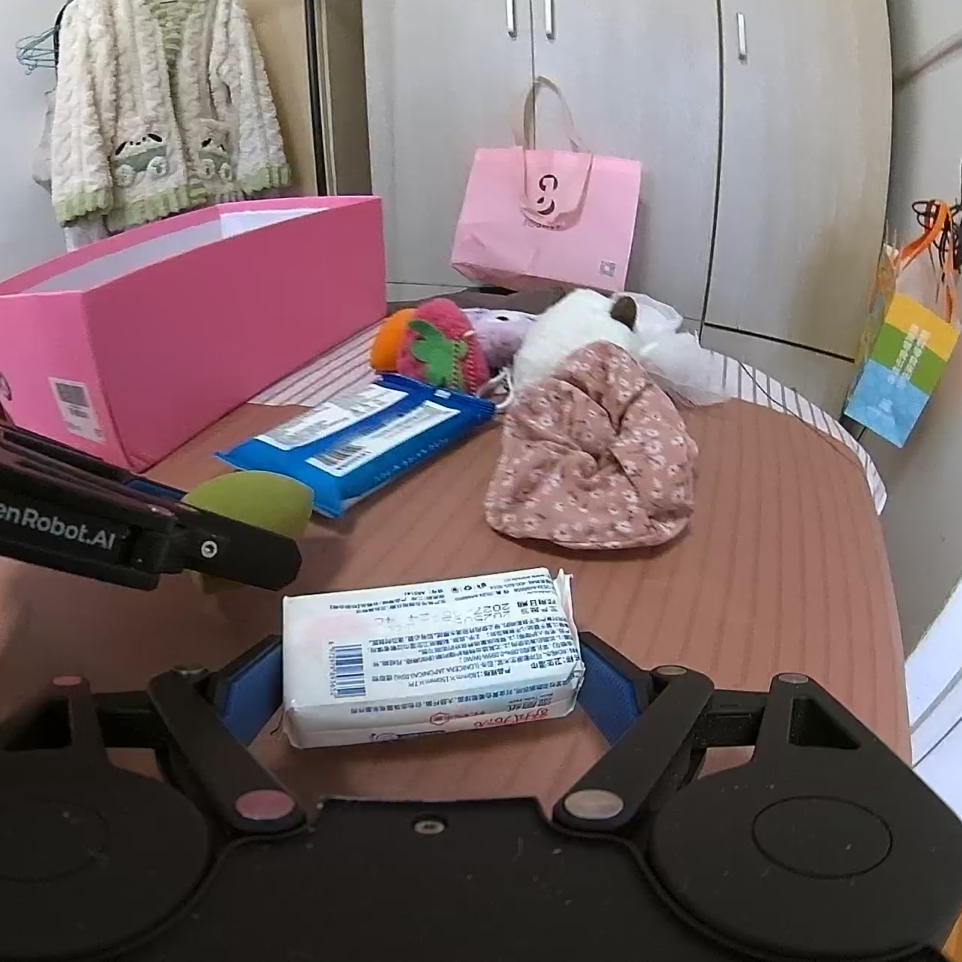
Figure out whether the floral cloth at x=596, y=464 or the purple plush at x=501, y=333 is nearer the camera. Closer: the floral cloth
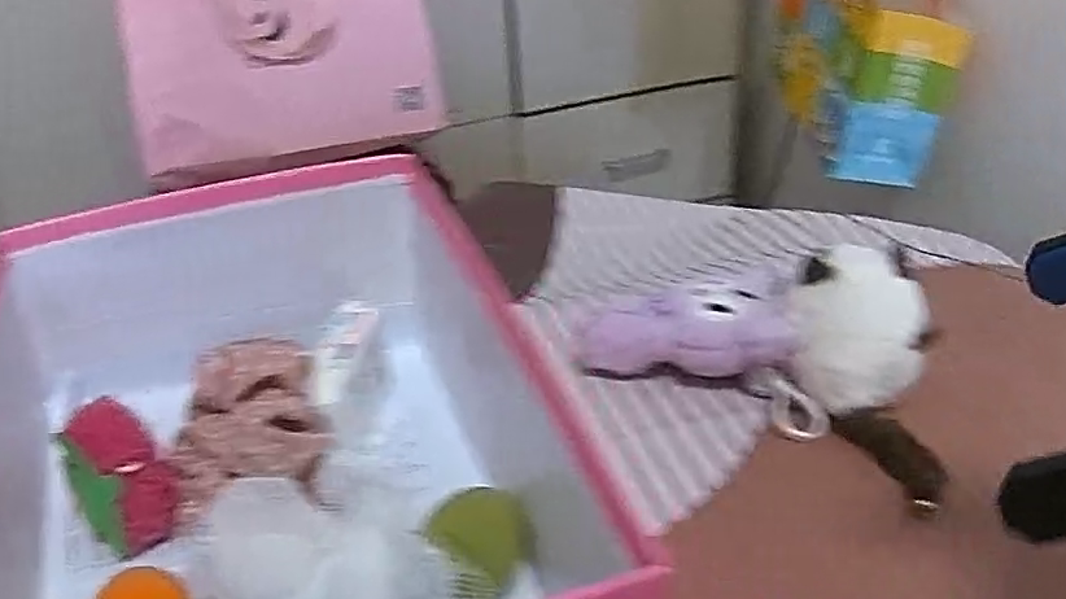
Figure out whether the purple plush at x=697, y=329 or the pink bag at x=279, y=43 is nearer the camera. Closer: the purple plush
